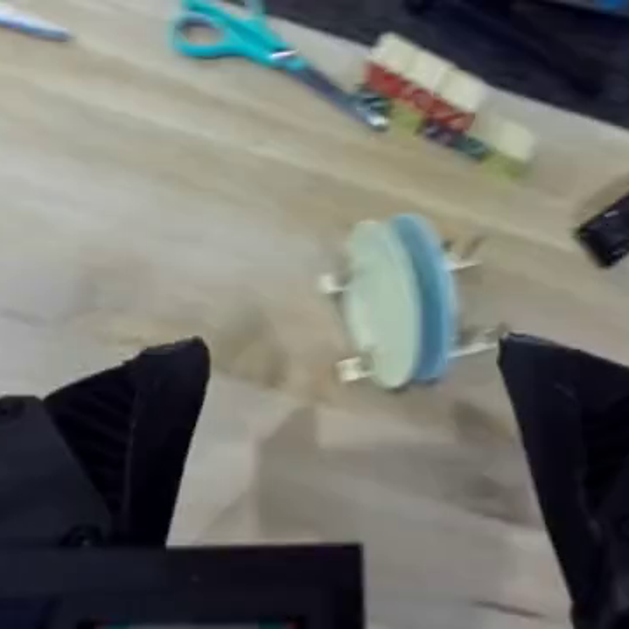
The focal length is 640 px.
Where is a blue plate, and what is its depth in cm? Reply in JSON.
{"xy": [414, 229], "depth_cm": 41.0}
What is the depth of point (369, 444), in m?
0.471
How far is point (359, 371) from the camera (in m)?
0.475
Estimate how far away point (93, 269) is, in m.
0.480
